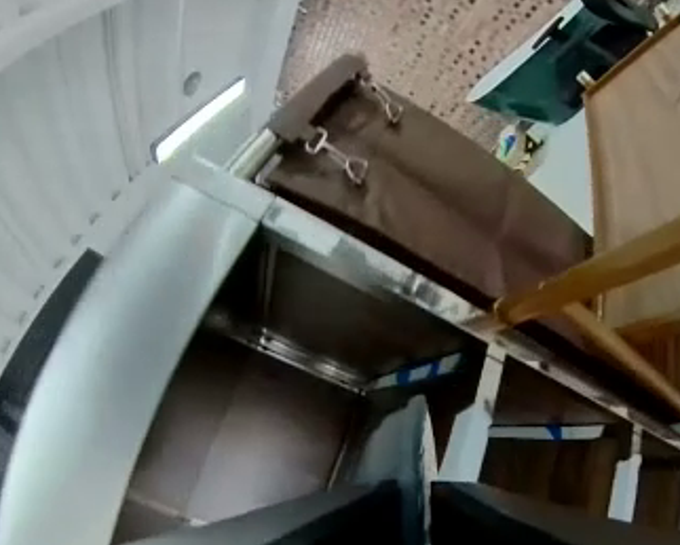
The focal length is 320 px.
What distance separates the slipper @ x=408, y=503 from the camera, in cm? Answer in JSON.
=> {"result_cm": 8.4}
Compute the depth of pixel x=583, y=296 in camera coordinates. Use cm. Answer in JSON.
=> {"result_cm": 20.5}
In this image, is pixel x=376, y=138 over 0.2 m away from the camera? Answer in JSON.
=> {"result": true}
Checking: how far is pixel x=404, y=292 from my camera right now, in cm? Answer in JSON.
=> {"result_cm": 25.6}
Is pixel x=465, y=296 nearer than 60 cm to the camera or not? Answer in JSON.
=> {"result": true}
